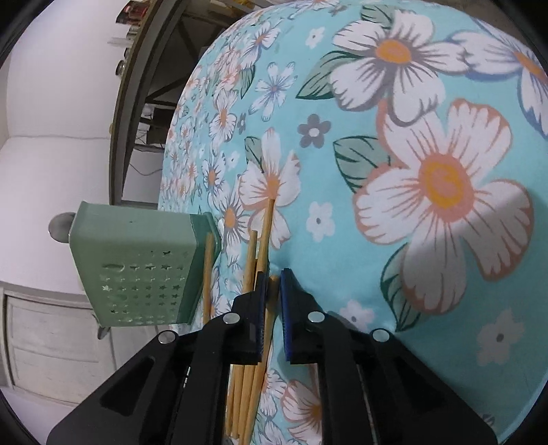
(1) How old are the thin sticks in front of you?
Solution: Can't tell from the photo
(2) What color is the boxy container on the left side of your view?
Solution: Green
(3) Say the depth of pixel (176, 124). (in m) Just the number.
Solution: 0.388
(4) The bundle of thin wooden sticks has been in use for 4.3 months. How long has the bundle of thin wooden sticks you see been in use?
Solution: 4.3 months
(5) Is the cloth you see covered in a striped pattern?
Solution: No, it has a floral pattern
